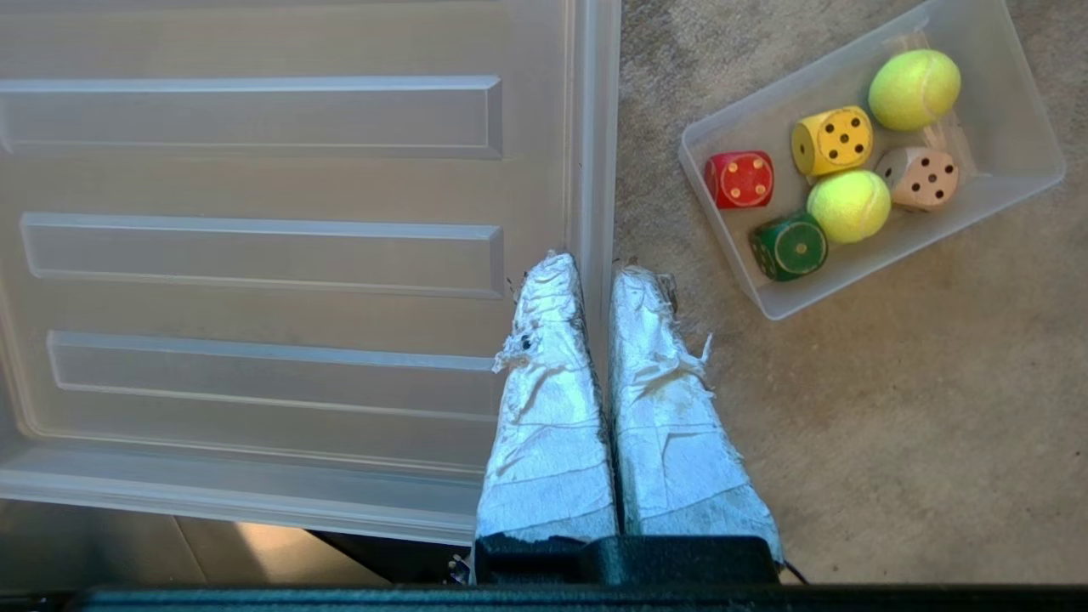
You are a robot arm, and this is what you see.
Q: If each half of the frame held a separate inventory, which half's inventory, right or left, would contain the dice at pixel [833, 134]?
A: Right.
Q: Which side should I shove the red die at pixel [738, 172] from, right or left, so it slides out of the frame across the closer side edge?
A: Left.
